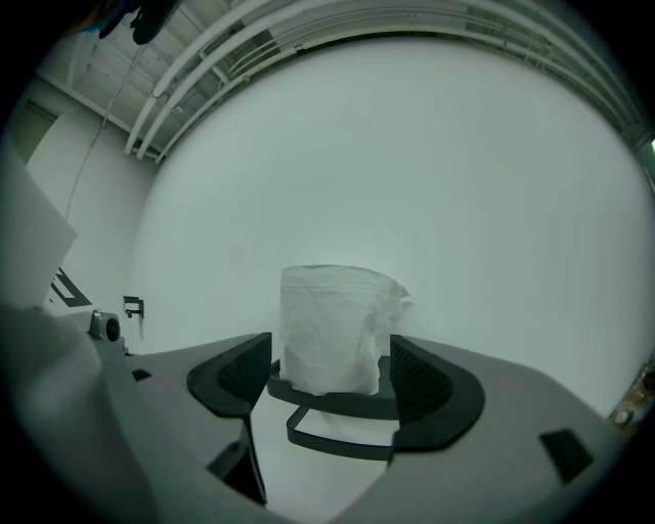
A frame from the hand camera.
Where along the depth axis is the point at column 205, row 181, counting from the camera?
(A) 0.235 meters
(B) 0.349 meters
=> (B) 0.349 meters
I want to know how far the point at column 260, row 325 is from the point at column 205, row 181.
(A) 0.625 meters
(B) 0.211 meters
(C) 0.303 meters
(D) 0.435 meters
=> (D) 0.435 meters
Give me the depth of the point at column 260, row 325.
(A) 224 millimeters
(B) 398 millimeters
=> (A) 224 millimeters
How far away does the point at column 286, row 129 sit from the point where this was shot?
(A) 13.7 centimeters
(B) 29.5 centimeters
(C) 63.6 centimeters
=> (B) 29.5 centimeters
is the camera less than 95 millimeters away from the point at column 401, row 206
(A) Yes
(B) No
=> (B) No
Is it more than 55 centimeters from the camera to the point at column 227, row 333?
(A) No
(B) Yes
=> (A) No
